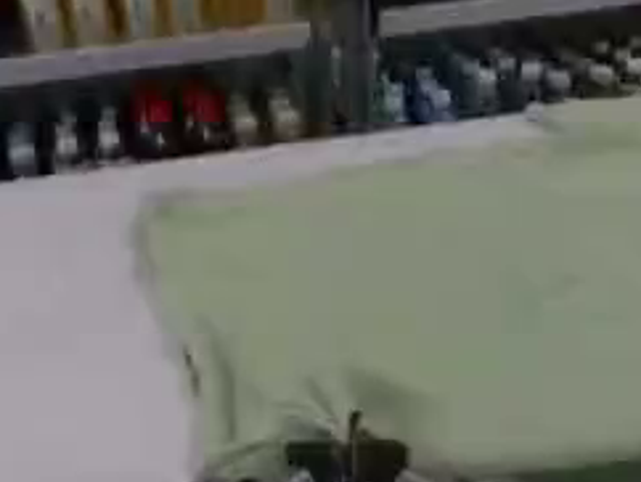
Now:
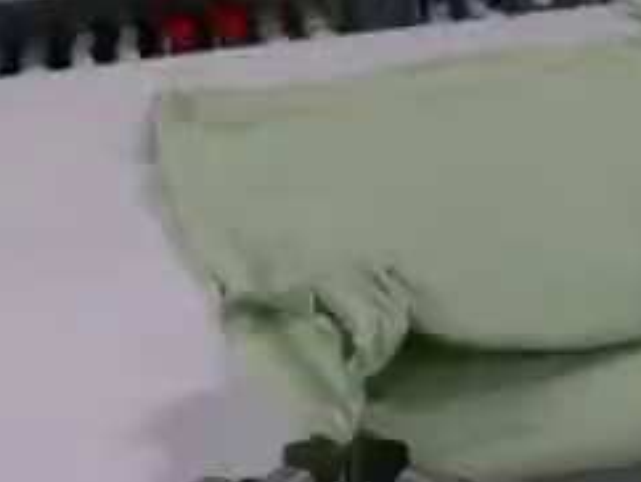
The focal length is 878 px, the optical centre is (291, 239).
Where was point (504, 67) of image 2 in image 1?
[417, 173]
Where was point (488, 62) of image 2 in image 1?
[405, 168]
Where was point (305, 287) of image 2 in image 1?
[245, 363]
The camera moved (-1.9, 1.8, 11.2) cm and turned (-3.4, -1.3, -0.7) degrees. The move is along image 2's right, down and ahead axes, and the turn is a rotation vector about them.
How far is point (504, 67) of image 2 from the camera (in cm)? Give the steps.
In image 1: (417, 173)
Lens distortion: small
Without the rotation = (417, 173) rotated by (3.4, 1.3, 0.7) degrees = (439, 122)
Disparity in x = 439 − 504 = -65 px
Pixels from centre = 439 − 291 = 148 px
Depth = (focal length × move right − pixels from centre × move ahead) ÷ disparity = (878 × (-1.9) − 148 × 11.2) ÷ (-65) = (-1668.2 − 1657.6) ÷ (-65) = -3325.8 ÷ (-65) = 51.2 cm
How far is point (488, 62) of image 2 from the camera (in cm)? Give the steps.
In image 1: (405, 168)
Lens distortion: small
Without the rotation = (405, 168) rotated by (3.4, 1.3, 0.7) degrees = (427, 116)
Disparity in x = 427 − 488 = -61 px
Pixels from centre = 427 − 291 = 136 px
Depth = (focal length × move right − pixels from centre × move ahead) ÷ disparity = (878 × (-1.9) − 136 × 11.2) ÷ (-61) = (-1668.2 − 1523.2) ÷ (-61) = -3191.4 ÷ (-61) = 52.3 cm
